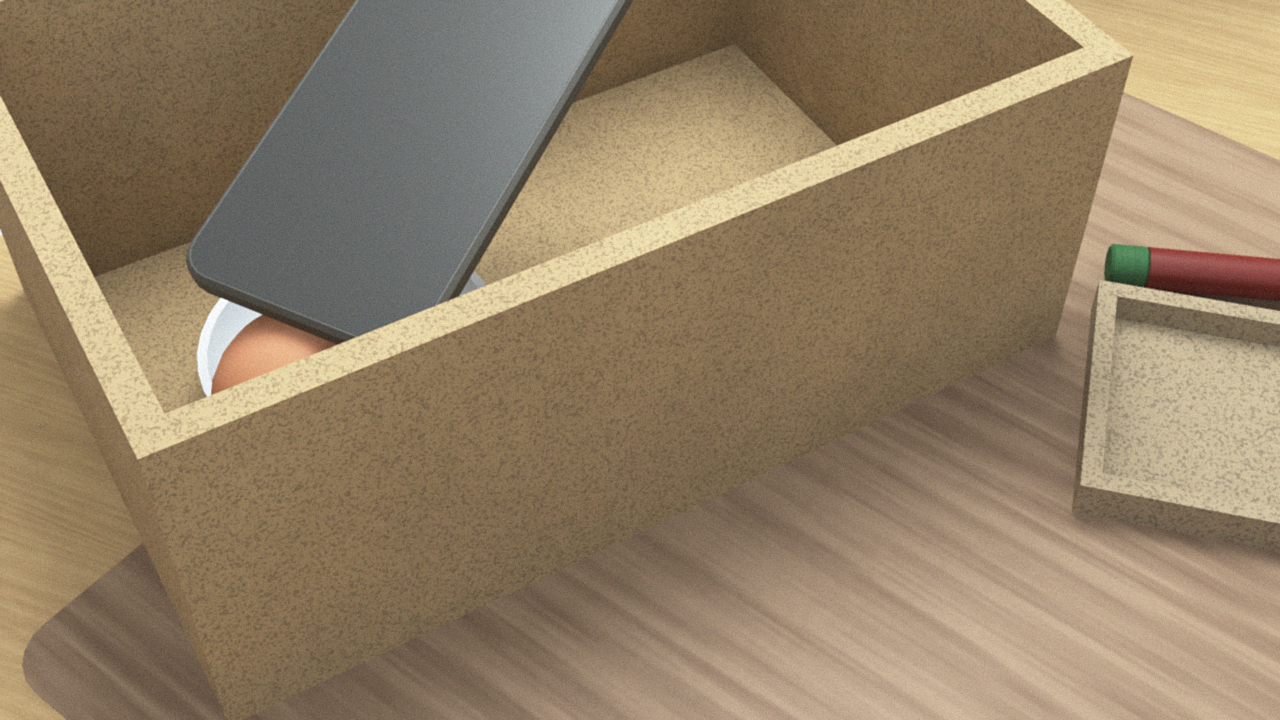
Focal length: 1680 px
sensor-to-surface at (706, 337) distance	470 millimetres.
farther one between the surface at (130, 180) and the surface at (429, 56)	The surface at (130, 180).
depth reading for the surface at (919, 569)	511 millimetres.
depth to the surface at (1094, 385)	543 millimetres.
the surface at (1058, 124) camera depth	491 millimetres.
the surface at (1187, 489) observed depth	528 millimetres.
